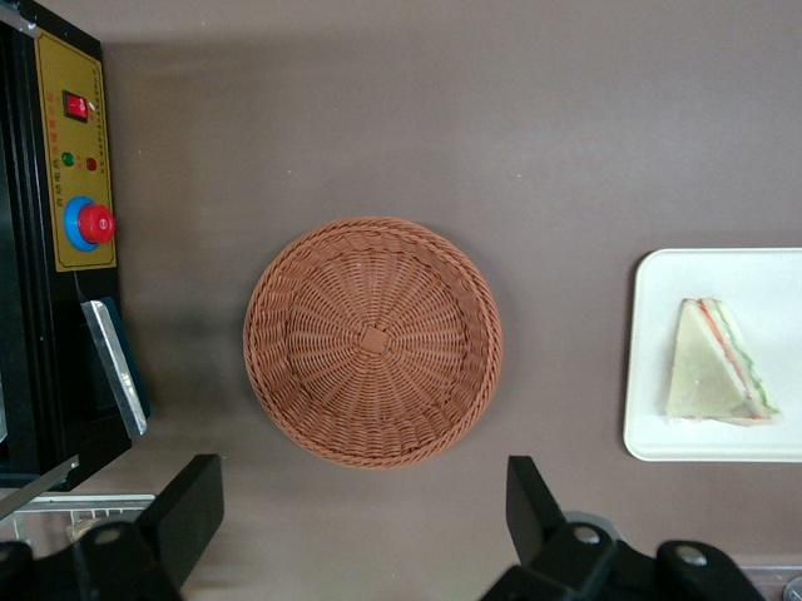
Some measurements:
> Along the tool's pointing axis, how far past the tip is the round reddish-brown wicker basket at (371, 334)?
1. 41.7 centimeters 2. 21.2 centimeters
1. 41.7 centimeters
